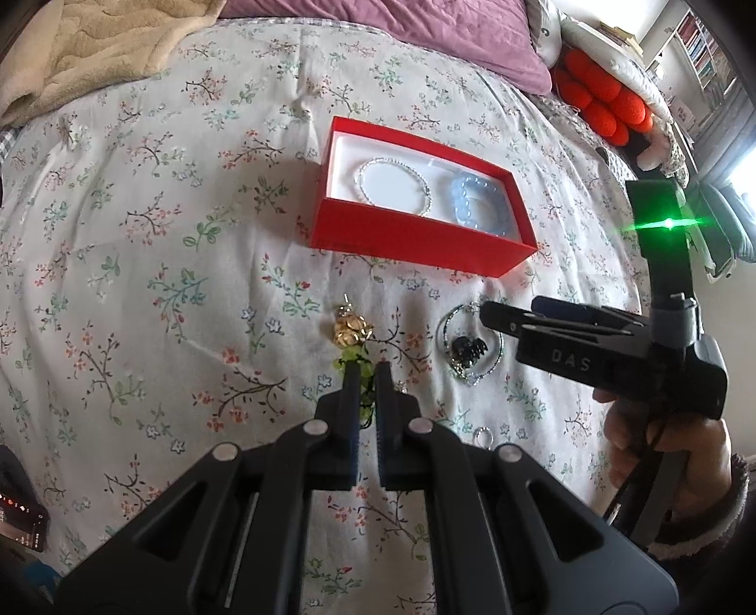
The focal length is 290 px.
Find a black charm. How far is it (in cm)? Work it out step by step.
Pixel: (468, 351)
Edge pixels: (456, 359), (478, 338)
Size in the image = √((478 - 456)² + (359 - 338)²) = 30 px
True size ≈ 2.3 cm
Depth = focal length × true size / size in the image = 290 × 2.3 / 30 = 22.2 cm
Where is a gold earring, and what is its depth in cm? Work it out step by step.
Pixel: (353, 329)
Edge pixels: (333, 336), (359, 315)
Size in the image = √((359 - 333)² + (336 - 315)²) = 33 px
True size ≈ 2.3 cm
Depth = focal length × true size / size in the image = 290 × 2.3 / 33 = 20.2 cm
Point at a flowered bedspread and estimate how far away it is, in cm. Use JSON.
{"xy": [169, 302], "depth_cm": 16.1}
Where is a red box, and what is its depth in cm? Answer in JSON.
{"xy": [387, 233], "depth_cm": 19.7}
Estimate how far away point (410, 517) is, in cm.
14.8
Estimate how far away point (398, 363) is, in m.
0.198
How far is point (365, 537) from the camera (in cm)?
13.8
